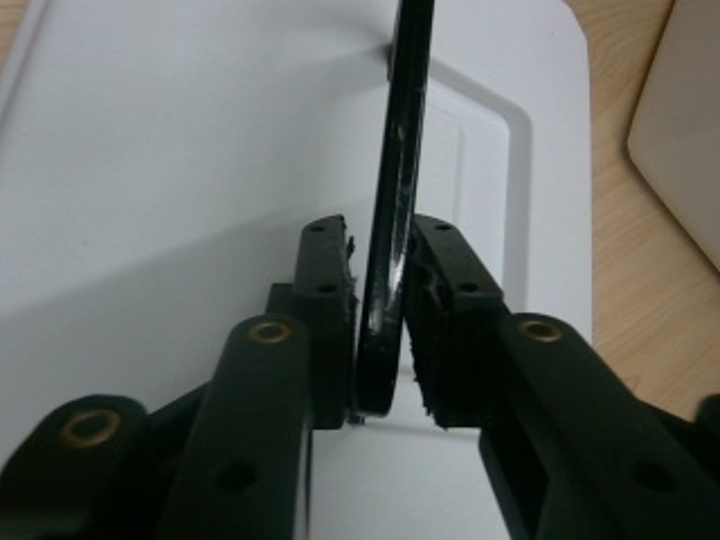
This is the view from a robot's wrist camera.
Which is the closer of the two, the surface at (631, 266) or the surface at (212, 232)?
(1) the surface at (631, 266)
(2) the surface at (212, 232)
(2) the surface at (212, 232)
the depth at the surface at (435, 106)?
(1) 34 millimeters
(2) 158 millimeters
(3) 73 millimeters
(2) 158 millimeters
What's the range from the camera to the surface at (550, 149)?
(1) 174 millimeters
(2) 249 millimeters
(1) 174 millimeters
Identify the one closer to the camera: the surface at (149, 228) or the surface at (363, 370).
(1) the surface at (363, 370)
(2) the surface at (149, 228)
(1) the surface at (363, 370)
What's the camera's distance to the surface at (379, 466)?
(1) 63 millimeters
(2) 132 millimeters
(2) 132 millimeters
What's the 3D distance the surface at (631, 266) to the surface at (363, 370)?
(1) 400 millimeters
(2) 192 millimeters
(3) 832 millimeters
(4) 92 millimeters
(2) 192 millimeters
